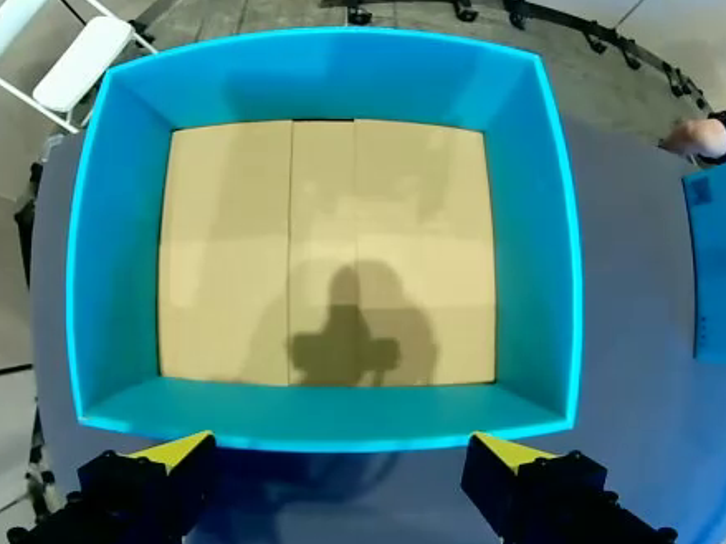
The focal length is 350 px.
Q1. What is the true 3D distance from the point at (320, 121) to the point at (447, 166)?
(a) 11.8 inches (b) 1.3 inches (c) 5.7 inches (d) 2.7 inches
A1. c

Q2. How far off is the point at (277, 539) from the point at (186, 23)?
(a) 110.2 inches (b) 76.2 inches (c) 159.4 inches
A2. b

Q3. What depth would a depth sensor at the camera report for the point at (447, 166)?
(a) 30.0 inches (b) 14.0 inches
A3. b

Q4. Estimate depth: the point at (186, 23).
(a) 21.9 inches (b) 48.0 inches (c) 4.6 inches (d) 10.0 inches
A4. b

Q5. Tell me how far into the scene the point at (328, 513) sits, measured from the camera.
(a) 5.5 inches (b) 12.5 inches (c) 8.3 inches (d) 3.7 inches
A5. b

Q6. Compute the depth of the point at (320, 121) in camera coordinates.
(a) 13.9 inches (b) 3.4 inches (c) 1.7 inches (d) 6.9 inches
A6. a

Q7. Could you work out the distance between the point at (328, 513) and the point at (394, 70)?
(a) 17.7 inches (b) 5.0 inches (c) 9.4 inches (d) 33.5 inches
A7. a

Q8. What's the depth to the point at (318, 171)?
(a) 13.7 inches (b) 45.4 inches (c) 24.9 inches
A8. a

